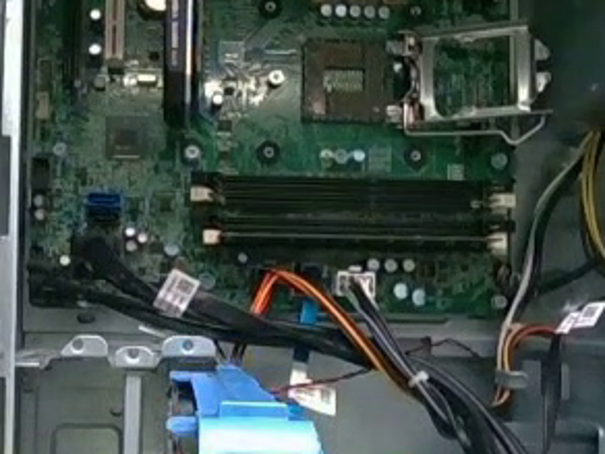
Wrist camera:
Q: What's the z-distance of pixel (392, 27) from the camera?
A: 43.9 cm
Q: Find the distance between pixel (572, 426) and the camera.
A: 36.9 cm
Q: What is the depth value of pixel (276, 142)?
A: 42.3 cm
